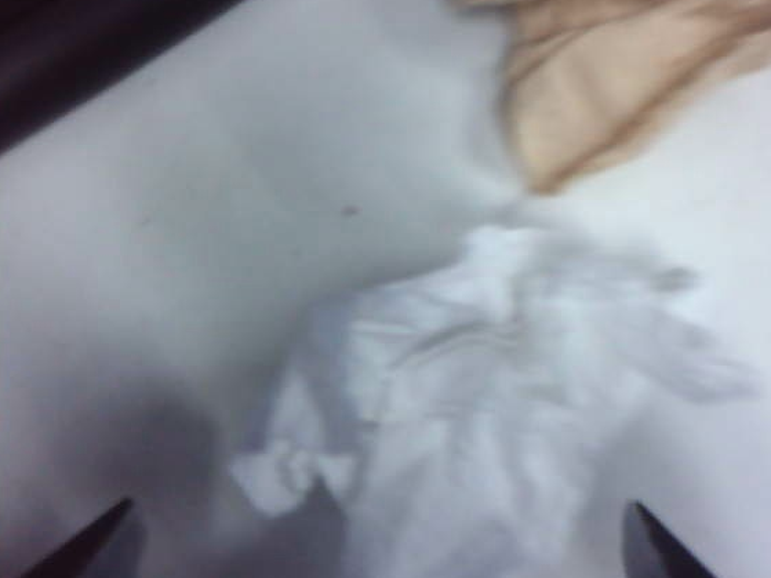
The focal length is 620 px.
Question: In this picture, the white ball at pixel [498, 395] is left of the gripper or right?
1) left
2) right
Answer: 2)

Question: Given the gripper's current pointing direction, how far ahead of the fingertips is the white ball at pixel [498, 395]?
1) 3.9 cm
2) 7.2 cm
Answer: 1)

